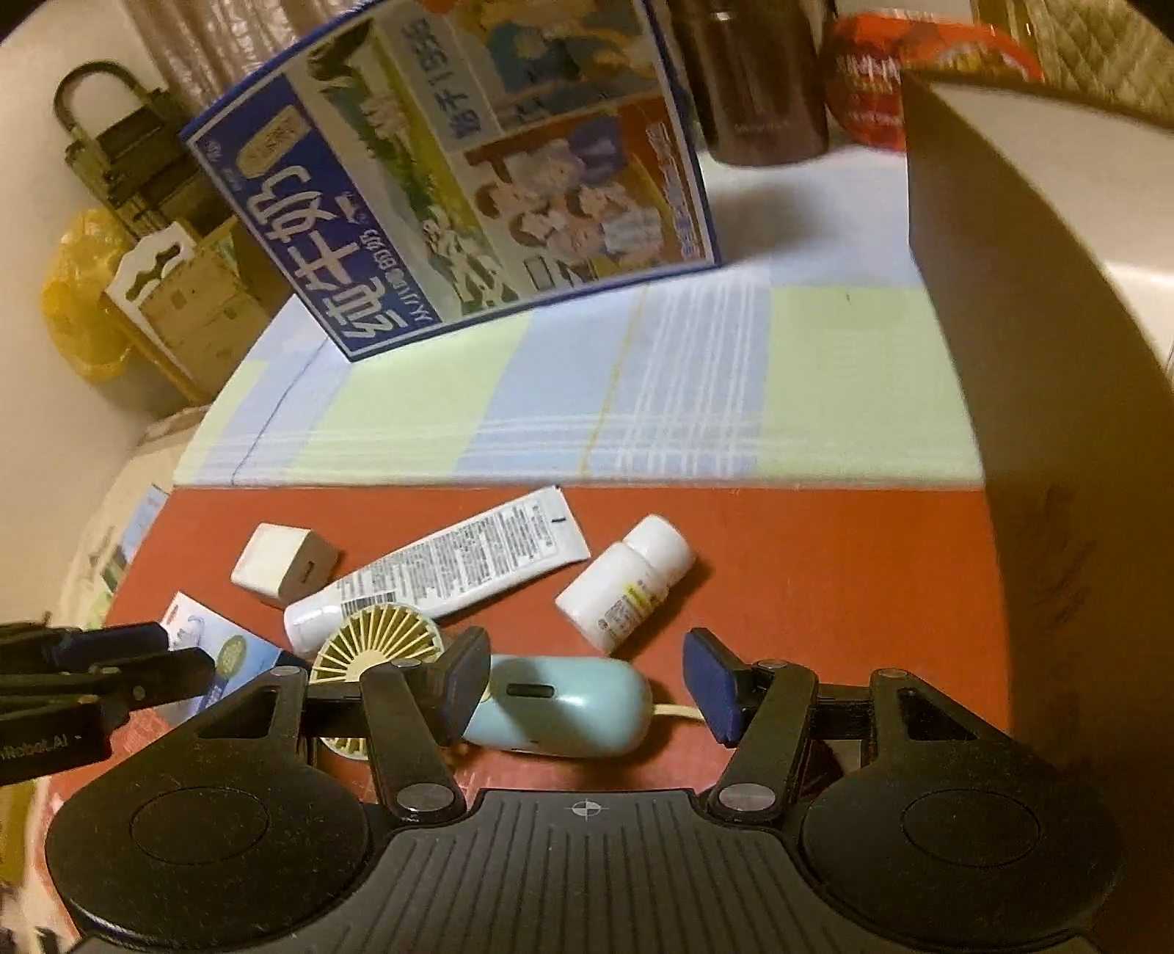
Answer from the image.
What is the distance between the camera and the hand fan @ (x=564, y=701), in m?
approximately 0.157 m
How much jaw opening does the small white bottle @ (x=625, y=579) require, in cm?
approximately 2.6 cm
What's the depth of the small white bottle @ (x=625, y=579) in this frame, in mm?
approximately 182 mm
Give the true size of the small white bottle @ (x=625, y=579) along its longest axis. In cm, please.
approximately 4.7 cm
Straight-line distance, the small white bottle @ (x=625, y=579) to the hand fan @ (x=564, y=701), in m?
approximately 0.047 m
